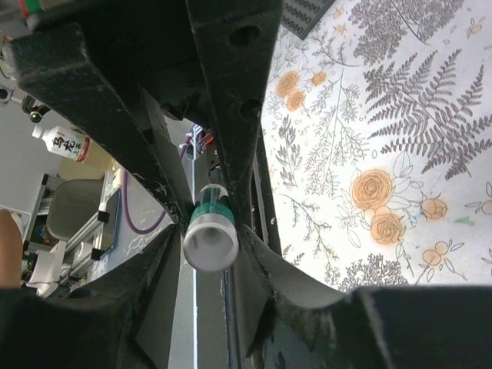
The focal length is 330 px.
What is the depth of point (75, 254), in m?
0.938
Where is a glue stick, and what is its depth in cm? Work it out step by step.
Pixel: (211, 244)
Endpoints: (186, 233), (234, 223)
Apparent size = sqrt((234 - 186)^2 + (233 - 223)^2) = 49 px
Actual size: about 1.8 cm
Distance from the camera = focal length * actual size / apparent size = 330 * 1.8 / 49 = 12.1 cm
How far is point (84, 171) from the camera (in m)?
2.423
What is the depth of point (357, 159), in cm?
33.1
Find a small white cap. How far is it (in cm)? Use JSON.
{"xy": [38, 131], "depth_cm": 86.2}
